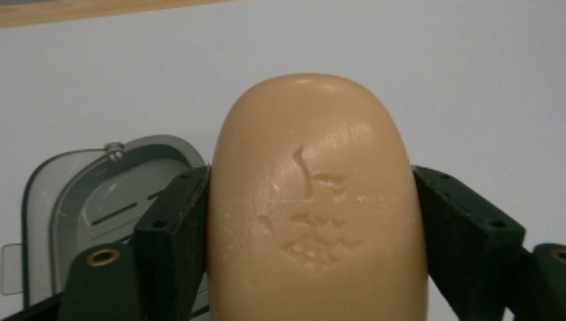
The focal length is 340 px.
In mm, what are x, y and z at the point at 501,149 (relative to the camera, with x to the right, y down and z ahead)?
(178, -9, 278)

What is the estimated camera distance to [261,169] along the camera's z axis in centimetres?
7.9

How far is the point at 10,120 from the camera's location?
0.240 meters

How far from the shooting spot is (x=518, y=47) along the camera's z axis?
14.61 inches

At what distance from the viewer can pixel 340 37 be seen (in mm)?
344

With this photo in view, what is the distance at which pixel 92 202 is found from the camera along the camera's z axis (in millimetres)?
178

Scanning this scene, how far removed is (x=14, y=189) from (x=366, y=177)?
0.230 m

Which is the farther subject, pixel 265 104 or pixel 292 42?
pixel 292 42

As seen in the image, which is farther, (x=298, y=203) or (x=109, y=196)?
(x=109, y=196)

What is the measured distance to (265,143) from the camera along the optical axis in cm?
8.2

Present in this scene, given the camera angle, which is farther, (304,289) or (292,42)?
(292,42)

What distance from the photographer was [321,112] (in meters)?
0.085

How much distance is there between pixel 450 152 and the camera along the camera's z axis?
269 millimetres

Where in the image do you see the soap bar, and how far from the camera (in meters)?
[318, 217], 0.074 meters

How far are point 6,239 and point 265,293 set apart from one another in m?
0.198

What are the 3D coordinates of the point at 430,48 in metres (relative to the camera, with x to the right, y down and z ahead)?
(0.151, -0.114, 0.351)

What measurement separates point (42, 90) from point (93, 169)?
5.32 inches

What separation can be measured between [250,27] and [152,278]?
31.5 centimetres
